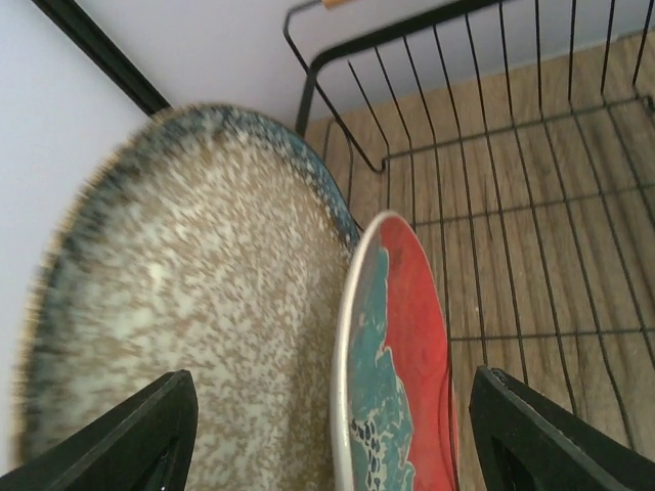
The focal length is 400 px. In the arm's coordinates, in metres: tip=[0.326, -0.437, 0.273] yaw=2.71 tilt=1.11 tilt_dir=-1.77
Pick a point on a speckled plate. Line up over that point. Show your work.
Speckled plate: pixel (392, 409)
Where the gripper would land: (483, 486)
Gap right in the image ≈ -0.028 m
Gap up in the image ≈ 0.030 m
Image right, in the arm's axes = (cos(yaw), sin(yaw)) = (cos(2.71), sin(2.71)) = (-0.908, 0.418)
Image up, in the arm's axes = (-sin(yaw), cos(yaw)) = (-0.418, -0.908)
Move = gap right × image right + gap up × image up = -0.028 × (-0.908, 0.418) + 0.030 × (-0.418, -0.908) = (0.013, -0.039) m
Goal = tip + move = (0.326, -0.437) + (0.013, -0.039) = (0.339, -0.476) m
Length of the move = √(0.013² + (-0.039)²) = 0.041 m
Lined up before the move (within 0.02 m)? 0.041 ≥ 0.02, so no
